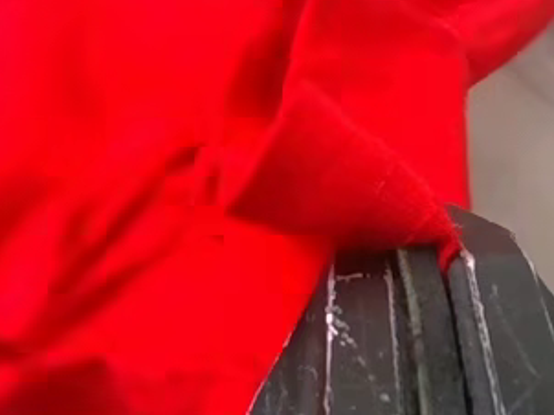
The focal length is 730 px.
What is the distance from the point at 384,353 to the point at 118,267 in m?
0.075

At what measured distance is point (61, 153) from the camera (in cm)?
14.2

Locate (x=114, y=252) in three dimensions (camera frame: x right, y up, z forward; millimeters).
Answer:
(-28, -8, 130)

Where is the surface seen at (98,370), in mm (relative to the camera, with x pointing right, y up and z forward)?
(-29, -26, 120)

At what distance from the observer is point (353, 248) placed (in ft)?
0.241

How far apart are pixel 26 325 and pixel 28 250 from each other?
0.013 metres

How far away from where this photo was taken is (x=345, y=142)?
72 mm

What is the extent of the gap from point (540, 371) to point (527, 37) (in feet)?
0.707

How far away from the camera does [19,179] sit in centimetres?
13.6

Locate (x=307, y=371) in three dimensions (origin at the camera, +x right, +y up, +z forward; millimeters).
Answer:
(3, -14, 63)

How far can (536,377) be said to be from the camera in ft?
0.194

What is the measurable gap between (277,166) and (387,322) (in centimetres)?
1.8

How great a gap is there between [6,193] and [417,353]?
94mm

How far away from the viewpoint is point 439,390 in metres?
0.061

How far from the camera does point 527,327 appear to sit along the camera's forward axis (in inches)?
2.48

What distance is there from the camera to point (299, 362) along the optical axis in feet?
0.208

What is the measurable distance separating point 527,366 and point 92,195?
96 millimetres

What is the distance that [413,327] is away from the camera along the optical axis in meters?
0.065
